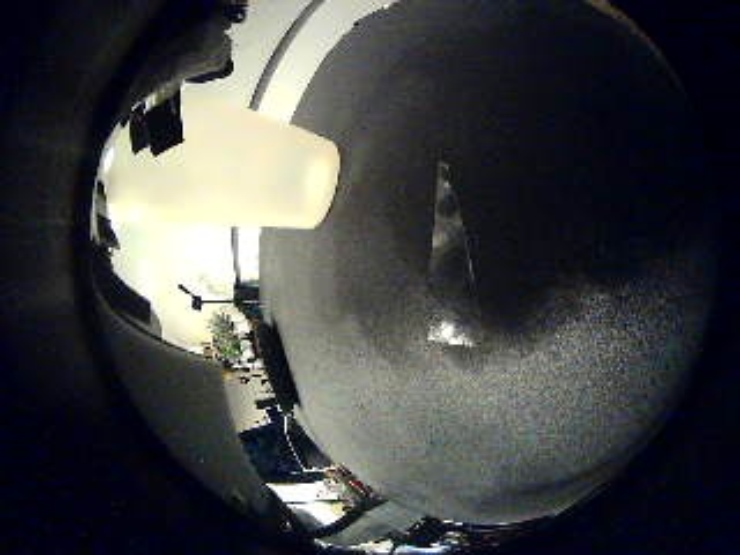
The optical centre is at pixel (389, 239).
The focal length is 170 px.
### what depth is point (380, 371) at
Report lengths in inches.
2.9 in

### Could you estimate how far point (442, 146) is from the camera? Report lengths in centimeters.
6.0 cm

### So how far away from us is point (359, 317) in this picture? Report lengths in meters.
0.088 m

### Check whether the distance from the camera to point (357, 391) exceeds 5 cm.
yes

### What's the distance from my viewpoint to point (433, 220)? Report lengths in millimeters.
61 mm

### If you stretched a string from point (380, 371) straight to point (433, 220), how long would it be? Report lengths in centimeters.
7.6 cm

